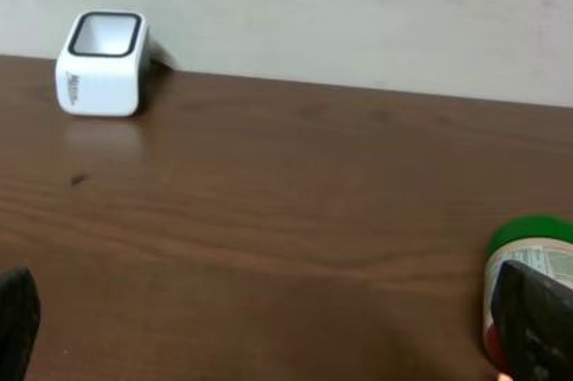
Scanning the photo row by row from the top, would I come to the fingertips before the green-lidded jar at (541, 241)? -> No.
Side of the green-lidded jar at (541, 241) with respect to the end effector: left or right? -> Right.
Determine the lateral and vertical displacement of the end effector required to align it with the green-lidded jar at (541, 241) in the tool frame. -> 170 millimetres to the right / 96 millimetres down.
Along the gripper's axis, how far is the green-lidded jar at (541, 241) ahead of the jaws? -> 150 millimetres.
